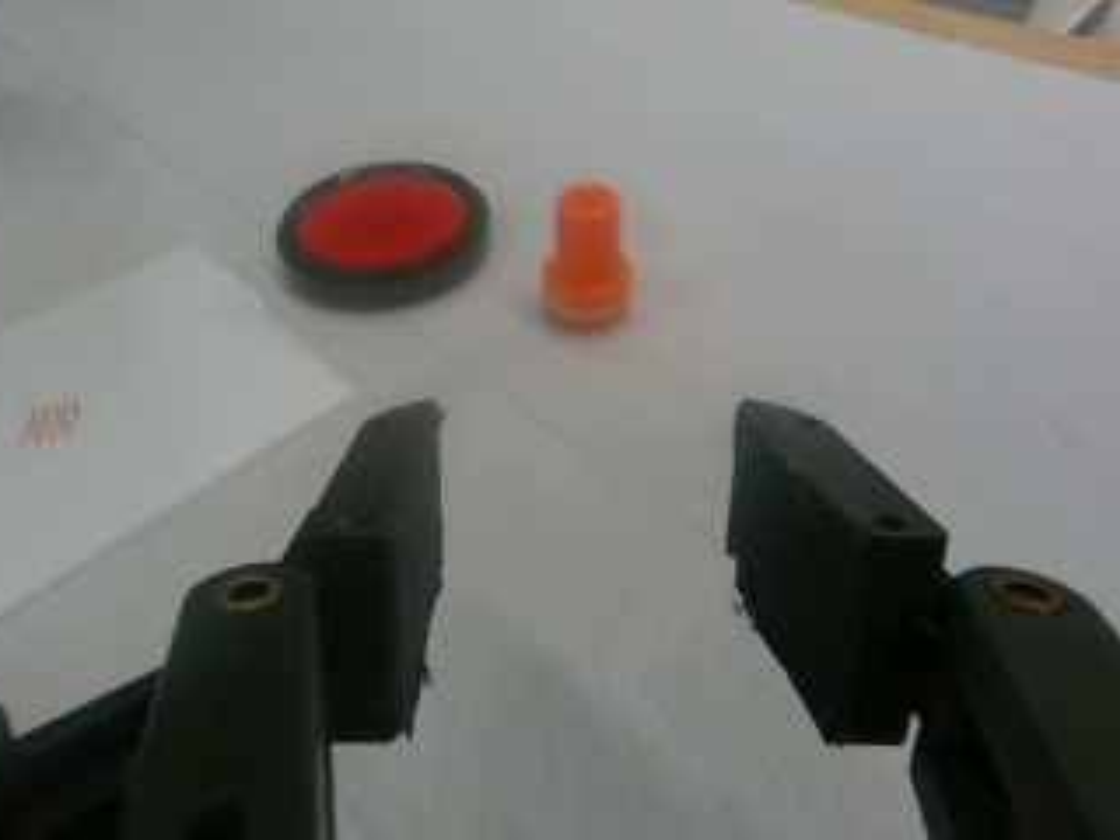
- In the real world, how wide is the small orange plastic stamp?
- 2.2 centimetres
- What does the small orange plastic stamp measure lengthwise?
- 4.1 centimetres
